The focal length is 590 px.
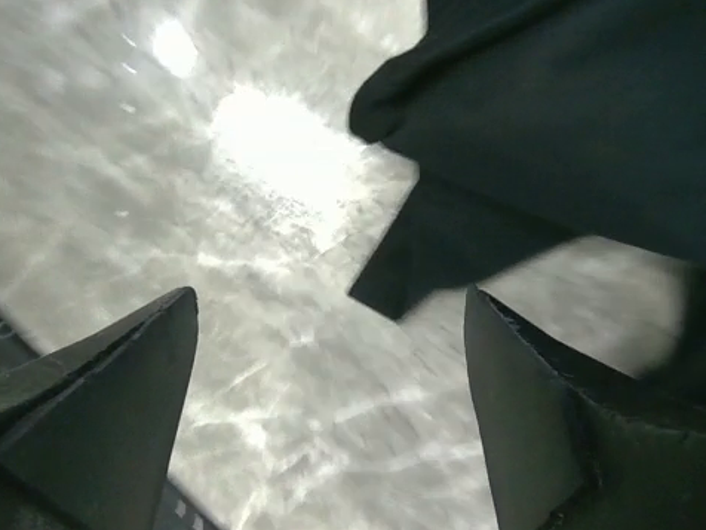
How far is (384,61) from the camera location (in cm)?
20.9

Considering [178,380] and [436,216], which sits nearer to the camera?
[178,380]

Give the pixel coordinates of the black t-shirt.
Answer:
(604,57)

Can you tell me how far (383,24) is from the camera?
0.679 ft

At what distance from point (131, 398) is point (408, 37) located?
0.158 meters

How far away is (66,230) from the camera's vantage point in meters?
0.253

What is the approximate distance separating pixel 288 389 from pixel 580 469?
18.7cm

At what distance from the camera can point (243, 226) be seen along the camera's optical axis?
23.6cm

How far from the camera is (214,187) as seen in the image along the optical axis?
0.235 m

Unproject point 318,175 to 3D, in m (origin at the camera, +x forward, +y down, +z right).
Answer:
(0.225, -0.035, -0.014)

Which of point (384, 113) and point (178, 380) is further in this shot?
point (384, 113)

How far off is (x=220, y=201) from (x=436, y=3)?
11.2cm

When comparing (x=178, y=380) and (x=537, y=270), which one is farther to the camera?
(x=537, y=270)

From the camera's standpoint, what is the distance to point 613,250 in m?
0.211

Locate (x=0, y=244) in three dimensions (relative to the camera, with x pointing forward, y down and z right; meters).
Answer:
(0.262, -0.009, -0.161)

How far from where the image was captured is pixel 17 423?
72 millimetres

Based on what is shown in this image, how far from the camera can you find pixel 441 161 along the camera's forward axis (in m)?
0.206

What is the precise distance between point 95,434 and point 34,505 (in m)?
0.017
